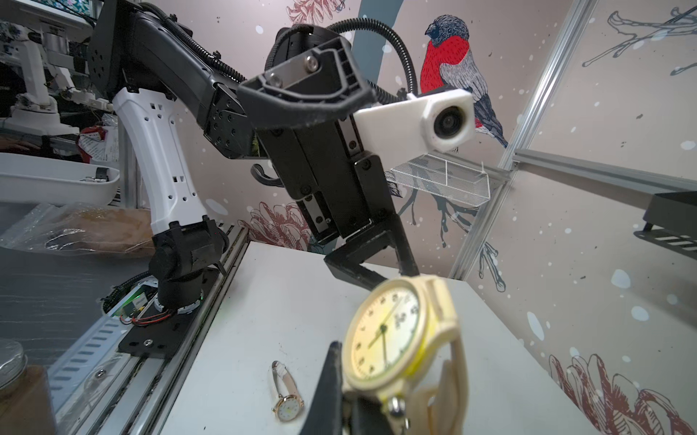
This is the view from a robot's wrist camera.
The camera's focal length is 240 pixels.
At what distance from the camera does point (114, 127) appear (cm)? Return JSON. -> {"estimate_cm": 79.2}
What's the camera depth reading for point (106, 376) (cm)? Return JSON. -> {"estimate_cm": 30.7}
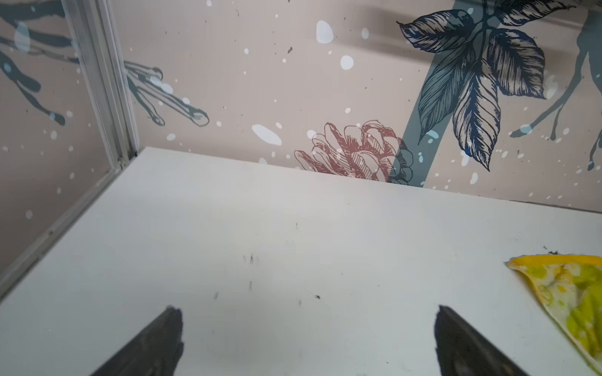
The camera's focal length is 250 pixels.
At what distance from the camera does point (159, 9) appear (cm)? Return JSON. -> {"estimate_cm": 38.4}
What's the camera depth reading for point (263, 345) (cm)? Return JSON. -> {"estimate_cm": 27.3}
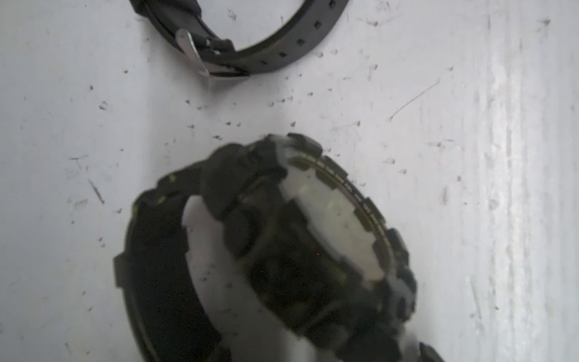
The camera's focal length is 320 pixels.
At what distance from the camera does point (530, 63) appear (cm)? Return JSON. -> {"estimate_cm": 9.5}
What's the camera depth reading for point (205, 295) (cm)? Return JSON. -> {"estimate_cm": 11.9}
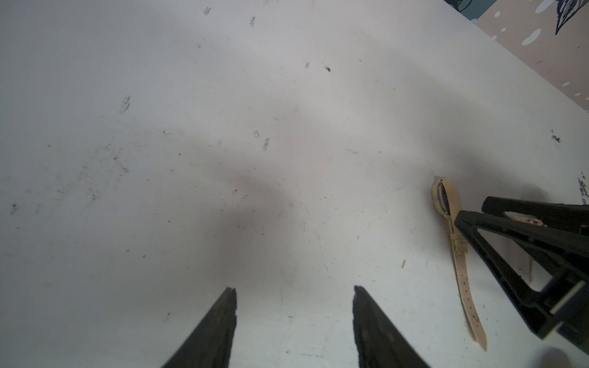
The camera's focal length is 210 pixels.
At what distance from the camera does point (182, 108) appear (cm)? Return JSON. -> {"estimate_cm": 15.4}
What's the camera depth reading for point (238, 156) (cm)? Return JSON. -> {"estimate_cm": 16.0}
